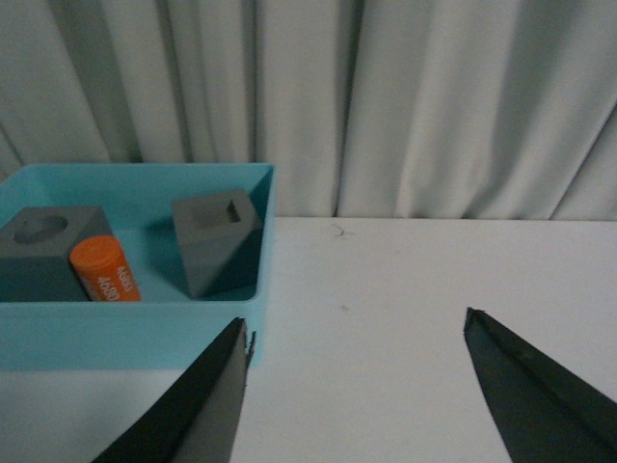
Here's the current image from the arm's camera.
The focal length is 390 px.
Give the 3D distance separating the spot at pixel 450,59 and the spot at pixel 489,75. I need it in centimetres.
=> 5.8 cm
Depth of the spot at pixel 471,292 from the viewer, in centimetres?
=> Depth: 46.1 cm.
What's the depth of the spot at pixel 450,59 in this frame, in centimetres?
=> Close to 42.7 cm.
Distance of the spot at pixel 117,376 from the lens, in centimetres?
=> The camera is 36.4 cm from the spot at pixel 117,376.
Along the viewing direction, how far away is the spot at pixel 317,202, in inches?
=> About 22.2 in from the camera.
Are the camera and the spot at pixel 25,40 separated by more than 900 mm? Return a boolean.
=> false
